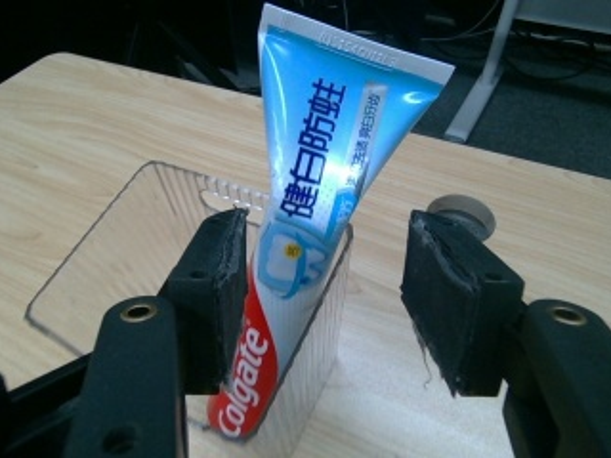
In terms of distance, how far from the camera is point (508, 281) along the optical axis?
0.236ft

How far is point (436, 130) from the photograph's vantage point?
1.362 metres

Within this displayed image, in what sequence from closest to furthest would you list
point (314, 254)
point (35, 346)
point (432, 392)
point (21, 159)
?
1. point (314, 254)
2. point (432, 392)
3. point (35, 346)
4. point (21, 159)

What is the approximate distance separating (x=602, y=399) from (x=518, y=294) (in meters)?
0.023

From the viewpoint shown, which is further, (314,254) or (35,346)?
(35,346)

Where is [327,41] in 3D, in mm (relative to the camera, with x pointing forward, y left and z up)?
(128, -7, 58)

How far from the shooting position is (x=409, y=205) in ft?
1.074

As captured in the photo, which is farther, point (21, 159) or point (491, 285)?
point (21, 159)

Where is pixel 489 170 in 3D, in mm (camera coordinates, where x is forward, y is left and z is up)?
(346, -152, 48)

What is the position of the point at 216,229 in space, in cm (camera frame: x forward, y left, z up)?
(9.3, 2.0, 0.0)

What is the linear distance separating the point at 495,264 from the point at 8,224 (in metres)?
0.391

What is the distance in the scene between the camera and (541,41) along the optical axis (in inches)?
65.18

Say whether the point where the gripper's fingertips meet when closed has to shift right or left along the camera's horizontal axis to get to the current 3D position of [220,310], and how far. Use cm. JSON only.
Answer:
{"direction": "left", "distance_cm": 2.1}

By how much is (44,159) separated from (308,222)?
0.374 metres

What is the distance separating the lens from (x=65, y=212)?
346 millimetres

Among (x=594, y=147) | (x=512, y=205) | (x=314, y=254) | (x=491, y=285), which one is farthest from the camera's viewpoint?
(x=594, y=147)

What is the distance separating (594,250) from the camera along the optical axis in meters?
0.289

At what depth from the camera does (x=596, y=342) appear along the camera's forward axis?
0.202 feet

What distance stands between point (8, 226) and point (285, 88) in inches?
12.86

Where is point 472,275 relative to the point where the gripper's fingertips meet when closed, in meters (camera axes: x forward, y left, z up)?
(-0.037, -0.024, -0.002)

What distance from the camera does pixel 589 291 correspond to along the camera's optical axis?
0.270 metres

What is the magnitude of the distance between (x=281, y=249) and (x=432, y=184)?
238 millimetres

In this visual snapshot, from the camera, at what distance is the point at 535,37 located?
1.655 m

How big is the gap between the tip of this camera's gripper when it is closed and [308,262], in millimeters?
23

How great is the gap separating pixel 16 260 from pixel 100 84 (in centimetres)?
25.1

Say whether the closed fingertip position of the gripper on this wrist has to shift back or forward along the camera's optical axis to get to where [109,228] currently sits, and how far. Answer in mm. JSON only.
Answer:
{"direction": "forward", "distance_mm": 76}

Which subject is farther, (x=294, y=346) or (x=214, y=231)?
(x=294, y=346)
